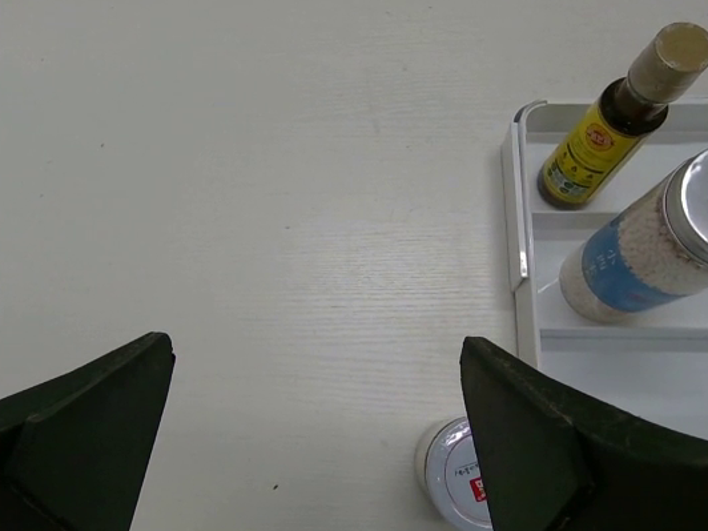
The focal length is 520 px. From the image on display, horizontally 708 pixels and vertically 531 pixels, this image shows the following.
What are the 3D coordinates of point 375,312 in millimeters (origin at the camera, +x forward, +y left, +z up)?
(382, -16, -34)

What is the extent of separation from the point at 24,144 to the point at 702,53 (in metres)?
0.484

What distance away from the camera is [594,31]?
451 millimetres

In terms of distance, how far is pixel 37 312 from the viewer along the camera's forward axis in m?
0.391

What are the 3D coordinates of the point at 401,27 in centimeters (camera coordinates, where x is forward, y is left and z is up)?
(46.0, -4.0, 20.5)

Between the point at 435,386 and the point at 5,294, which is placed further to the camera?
the point at 5,294

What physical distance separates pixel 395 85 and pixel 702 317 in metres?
0.287

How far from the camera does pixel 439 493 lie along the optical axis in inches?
10.09

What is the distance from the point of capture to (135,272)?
0.399 meters

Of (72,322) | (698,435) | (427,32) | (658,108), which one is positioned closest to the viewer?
(658,108)

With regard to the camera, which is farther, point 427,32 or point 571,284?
point 427,32

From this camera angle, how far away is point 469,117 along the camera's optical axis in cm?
43.0

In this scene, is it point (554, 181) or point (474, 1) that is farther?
point (474, 1)

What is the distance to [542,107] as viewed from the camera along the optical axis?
0.388 meters

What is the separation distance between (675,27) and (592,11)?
9.06 inches

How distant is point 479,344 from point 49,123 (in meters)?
0.452

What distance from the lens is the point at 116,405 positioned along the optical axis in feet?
0.364

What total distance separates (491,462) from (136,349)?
0.089 meters

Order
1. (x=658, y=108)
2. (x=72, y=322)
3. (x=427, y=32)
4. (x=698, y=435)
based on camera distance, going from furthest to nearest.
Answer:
(x=427, y=32) > (x=72, y=322) > (x=698, y=435) > (x=658, y=108)

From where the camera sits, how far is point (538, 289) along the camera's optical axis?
0.378 metres

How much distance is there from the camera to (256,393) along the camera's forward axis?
1.203ft

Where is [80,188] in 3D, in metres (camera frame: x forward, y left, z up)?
(0.424, 0.226, 0.064)

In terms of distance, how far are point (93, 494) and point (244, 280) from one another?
11.69 inches
